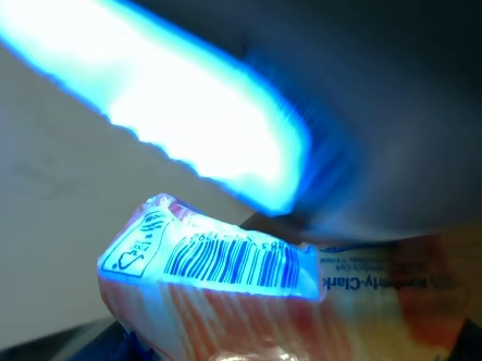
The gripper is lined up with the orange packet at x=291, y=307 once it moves 0 inches right and 1 inch up.
